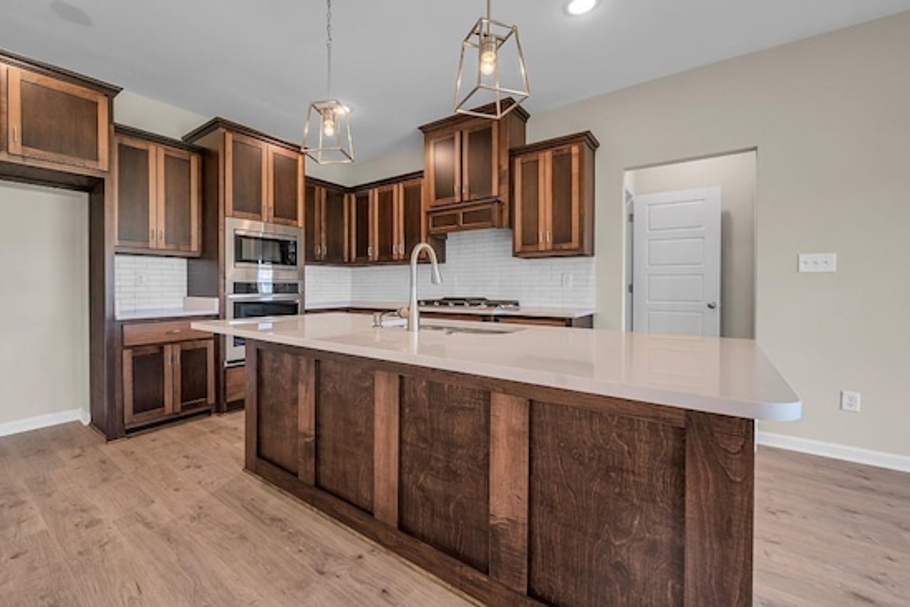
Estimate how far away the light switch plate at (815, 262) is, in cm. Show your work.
Opposite edges: (797, 263), (836, 262)
Real size ~ 26.7 cm
Apparent size = sqrt((836 - 797)**2 + (263 - 262)**2) = 39 px
Focal length ~ 410 px
Distance = focal length * real size / apparent size = 410 * 26.7 / 39 = 280.7 cm
